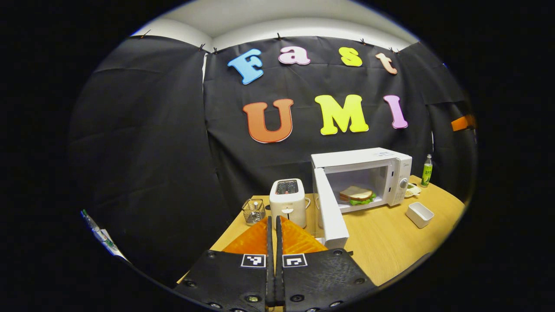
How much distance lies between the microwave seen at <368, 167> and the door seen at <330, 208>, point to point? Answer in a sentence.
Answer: The distance from the microwave seen at <368, 167> to the door seen at <330, 208> is 32.2 cm.
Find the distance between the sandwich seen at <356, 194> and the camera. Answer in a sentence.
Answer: Seen from the camera, the sandwich seen at <356, 194> lies at a depth of 47.0 cm.
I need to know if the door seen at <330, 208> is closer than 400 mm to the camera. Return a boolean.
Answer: true
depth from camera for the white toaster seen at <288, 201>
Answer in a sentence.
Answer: Measured from the camera, the white toaster seen at <288, 201> is 41.0 cm away.
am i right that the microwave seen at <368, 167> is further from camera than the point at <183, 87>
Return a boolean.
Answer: false
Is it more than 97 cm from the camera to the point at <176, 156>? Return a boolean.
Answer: false
